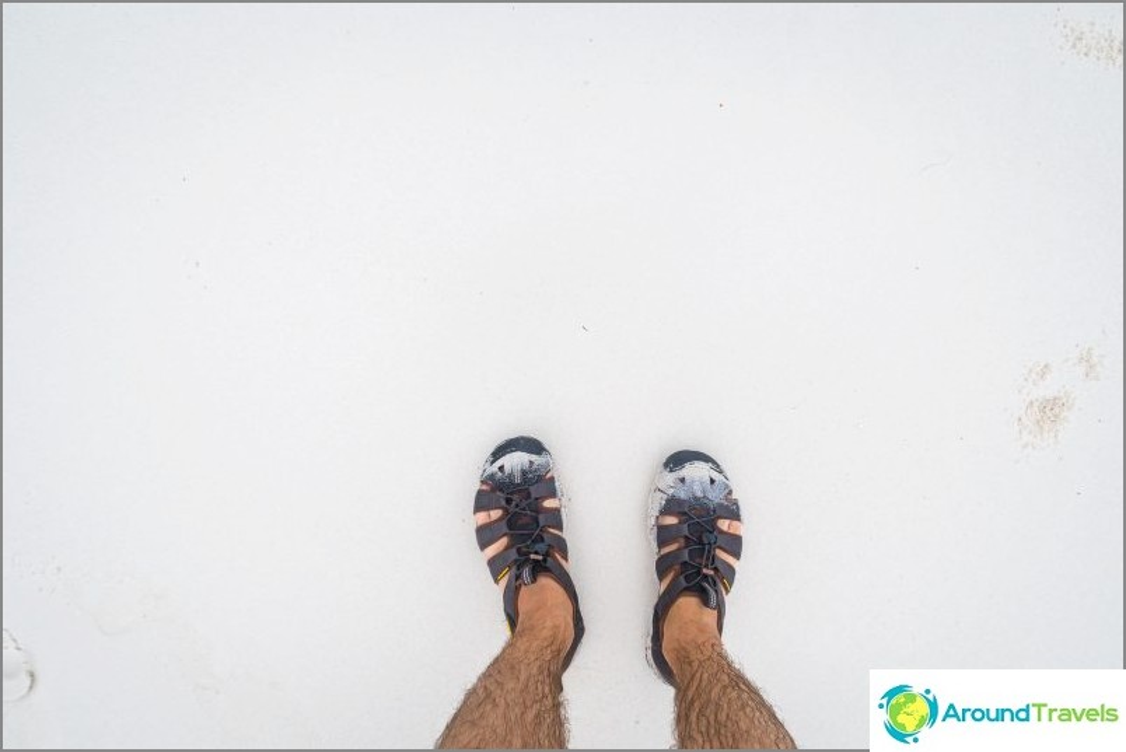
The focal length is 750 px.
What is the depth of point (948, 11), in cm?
91.0
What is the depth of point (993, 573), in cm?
93.4
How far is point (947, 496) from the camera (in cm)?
92.8
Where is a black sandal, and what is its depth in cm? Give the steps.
Pixel: (524, 525)
Edge pixels: (507, 441), (563, 668)
Span in pixels = √((563 − 507)² + (668 − 441)²) = 234 px
Actual span ≈ 28.0 cm
Distance from the camera = focal length × actual span ÷ span in pixels = 750 × 28.0 ÷ 234 = 89.7 cm
